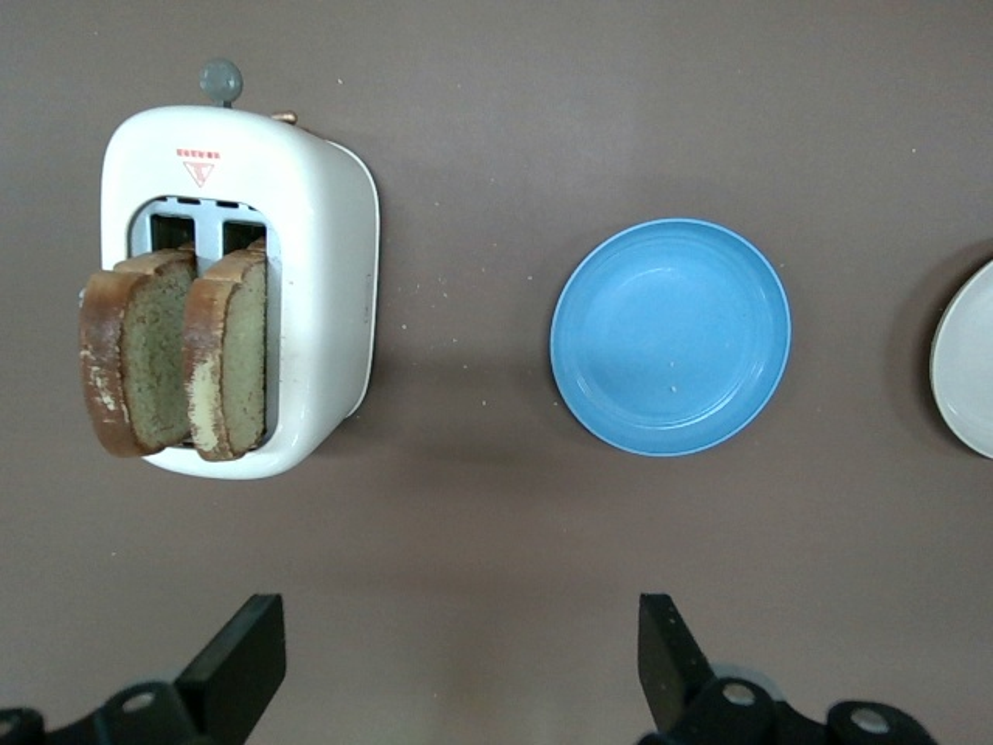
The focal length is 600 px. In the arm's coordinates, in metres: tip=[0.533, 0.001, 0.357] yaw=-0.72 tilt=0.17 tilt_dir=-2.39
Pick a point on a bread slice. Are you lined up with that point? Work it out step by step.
Bread slice: at (132, 306)
Spot straight below the gripper: (496, 342)
Gap right in the picture ≈ -0.170 m
Gap up in the picture ≈ 0.065 m
Picture right, in the arm's axes = (cos(yaw), sin(yaw)) = (cos(-0.72), sin(-0.72)) = (0.752, -0.659)
Picture up, in the arm's axes = (-sin(yaw), cos(yaw)) = (0.659, 0.752)
Move = gap right * picture right + gap up * picture up = -0.170 * (0.752, -0.659) + 0.065 * (0.659, 0.752) = (-0.085, 0.161) m
Goal = tip + move = (0.533, 0.001) + (-0.085, 0.161) = (0.448, 0.162) m
Length of the move = sqrt((-0.085)^2 + 0.161^2) = 0.182 m
Lined up (within 0.02 m)? 0.182 >= 0.02, so no
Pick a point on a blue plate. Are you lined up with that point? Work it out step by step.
Blue plate: at (671, 326)
Spot straight below the gripper: (496, 342)
Gap right in the picture ≈ 0.148 m
Gap up in the picture ≈ 0.012 m
Picture right, in the arm's axes = (cos(yaw), sin(yaw)) = (cos(-0.72), sin(-0.72)) = (0.752, -0.659)
Picture up, in the arm's axes = (-sin(yaw), cos(yaw)) = (0.659, 0.752)
Move = gap right * picture right + gap up * picture up = 0.148 * (0.752, -0.659) + 0.012 * (0.659, 0.752) = (0.119, -0.089) m
Goal = tip + move = (0.533, 0.001) + (0.119, -0.089) = (0.652, -0.088) m
Length of the move = sqrt(0.119^2 + (-0.089)^2) = 0.149 m
Lined up (within 0.02 m)? 0.149 >= 0.02, so no
